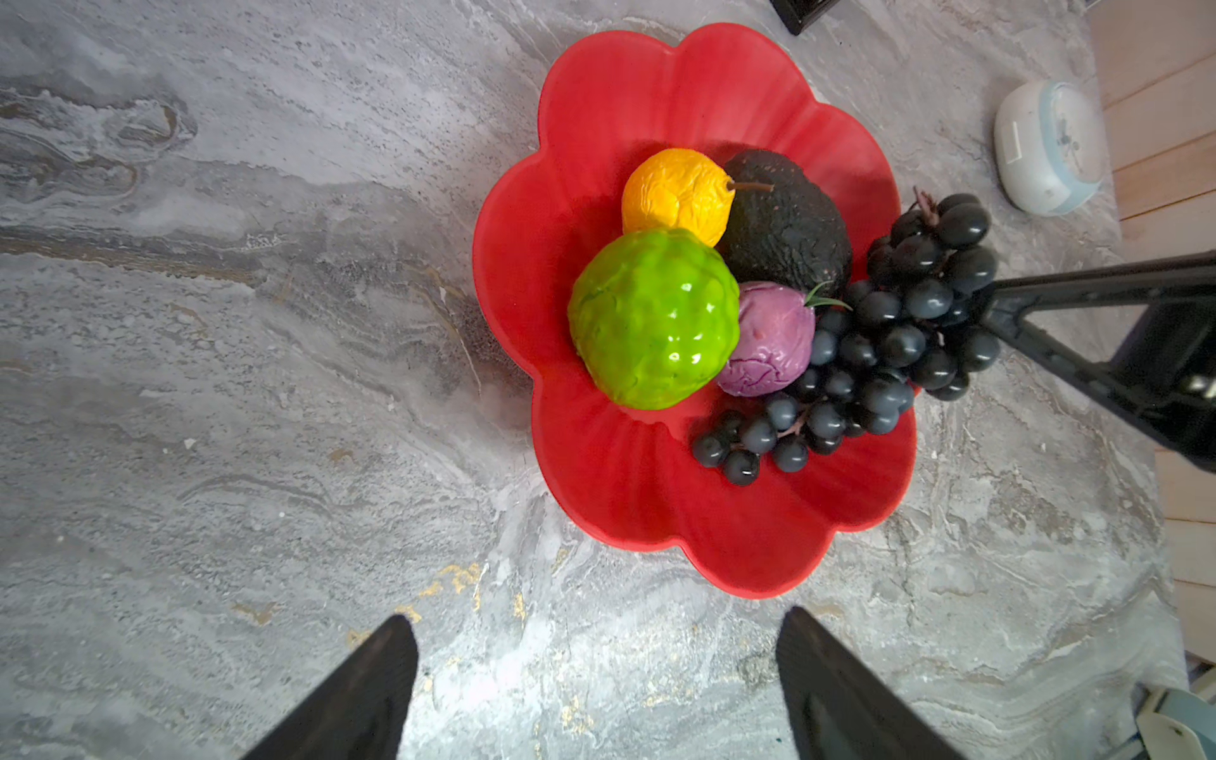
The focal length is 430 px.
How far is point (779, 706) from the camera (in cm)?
24.8
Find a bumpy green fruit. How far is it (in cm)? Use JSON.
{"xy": [653, 315], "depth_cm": 16.6}
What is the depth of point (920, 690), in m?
0.288
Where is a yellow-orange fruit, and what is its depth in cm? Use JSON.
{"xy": [679, 194], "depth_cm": 19.9}
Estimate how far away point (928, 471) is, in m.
0.310
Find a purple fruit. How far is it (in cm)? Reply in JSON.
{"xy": [771, 340], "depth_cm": 20.3}
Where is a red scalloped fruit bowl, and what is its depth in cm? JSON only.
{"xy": [657, 80], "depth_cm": 20.4}
